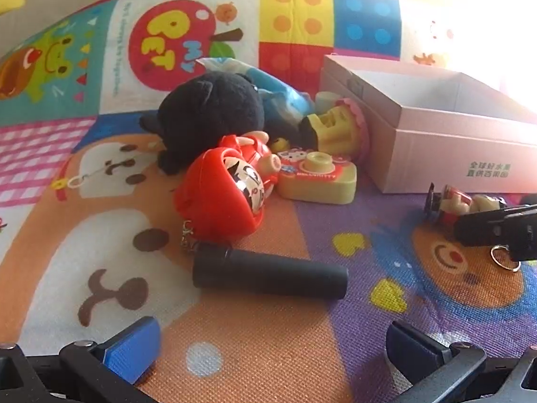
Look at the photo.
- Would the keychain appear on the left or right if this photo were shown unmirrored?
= right
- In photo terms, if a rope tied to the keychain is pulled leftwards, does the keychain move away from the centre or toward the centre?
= toward the centre
